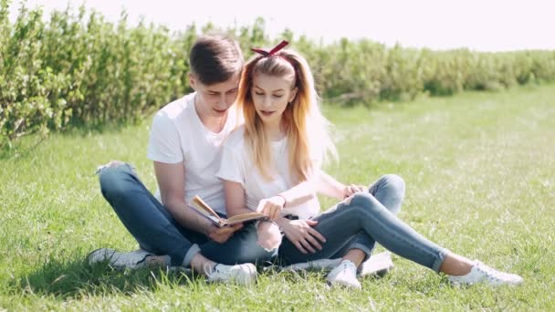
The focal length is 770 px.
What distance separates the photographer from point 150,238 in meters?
4.05

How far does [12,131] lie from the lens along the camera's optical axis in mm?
7688

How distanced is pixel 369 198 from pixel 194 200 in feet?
3.14

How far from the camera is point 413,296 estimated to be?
12.6 feet

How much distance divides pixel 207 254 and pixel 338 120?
9.61 meters

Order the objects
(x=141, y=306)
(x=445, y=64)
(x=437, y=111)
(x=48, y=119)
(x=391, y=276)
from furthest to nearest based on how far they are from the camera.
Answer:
(x=445, y=64) > (x=437, y=111) > (x=48, y=119) > (x=391, y=276) > (x=141, y=306)

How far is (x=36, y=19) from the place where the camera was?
764 cm

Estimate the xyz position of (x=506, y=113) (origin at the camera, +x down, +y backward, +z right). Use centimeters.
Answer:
(-83, -1502, 448)

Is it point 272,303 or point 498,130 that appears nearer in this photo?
point 272,303

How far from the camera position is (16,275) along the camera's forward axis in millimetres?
3955

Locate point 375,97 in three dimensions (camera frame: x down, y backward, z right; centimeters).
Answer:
(-128, -1670, 214)

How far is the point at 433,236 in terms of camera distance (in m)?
5.29

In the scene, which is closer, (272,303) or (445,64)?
(272,303)

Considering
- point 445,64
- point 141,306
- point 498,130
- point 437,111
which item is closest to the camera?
point 141,306

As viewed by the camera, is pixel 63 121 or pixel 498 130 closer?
pixel 63 121

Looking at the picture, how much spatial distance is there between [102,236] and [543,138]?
8.37m

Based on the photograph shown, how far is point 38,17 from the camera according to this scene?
764 cm

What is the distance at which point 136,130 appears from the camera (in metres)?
10.1

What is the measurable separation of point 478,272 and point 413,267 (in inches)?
21.3

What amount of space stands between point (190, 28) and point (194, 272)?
8518 mm

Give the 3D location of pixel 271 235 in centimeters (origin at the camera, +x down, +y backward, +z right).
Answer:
(41, -390, -3)

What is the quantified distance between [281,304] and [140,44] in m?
7.41

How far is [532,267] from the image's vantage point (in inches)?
172
